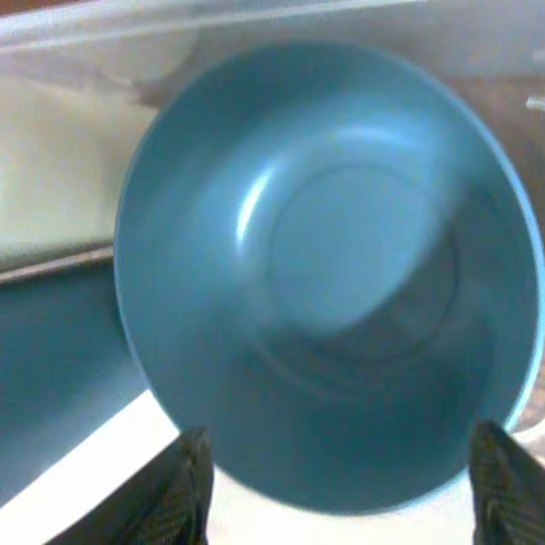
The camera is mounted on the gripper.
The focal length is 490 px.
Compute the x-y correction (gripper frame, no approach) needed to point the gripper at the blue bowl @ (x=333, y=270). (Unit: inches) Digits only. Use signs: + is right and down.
0.1, 1.0
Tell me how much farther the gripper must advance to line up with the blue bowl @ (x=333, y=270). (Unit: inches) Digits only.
5.4
